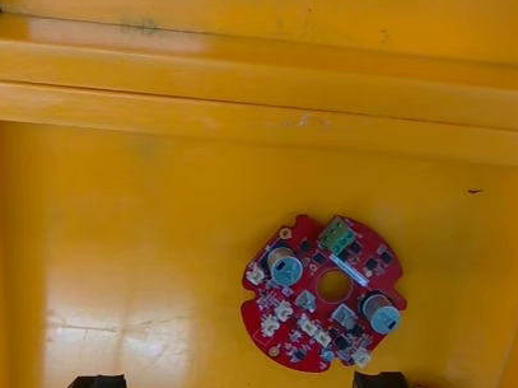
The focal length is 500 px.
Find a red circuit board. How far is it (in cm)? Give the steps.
Location: (297, 326)
Endpoints: (270, 357), (375, 233)
Size in pixels = sqrt((375 - 270)^2 + (357 - 233)^2) = 162 px
Real size ≈ 9.1 cm
Distance = focal length * real size / size in pixels = 500 * 9.1 / 162 = 28.1 cm
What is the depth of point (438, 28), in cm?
24.5
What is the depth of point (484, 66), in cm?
24.8
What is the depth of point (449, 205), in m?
0.272
